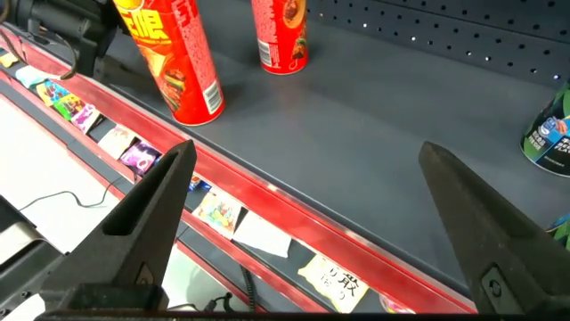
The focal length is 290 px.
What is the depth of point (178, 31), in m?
0.252
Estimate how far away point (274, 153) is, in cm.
31.2
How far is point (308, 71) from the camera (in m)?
0.394
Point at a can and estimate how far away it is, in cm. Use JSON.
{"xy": [163, 21], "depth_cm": 24.0}
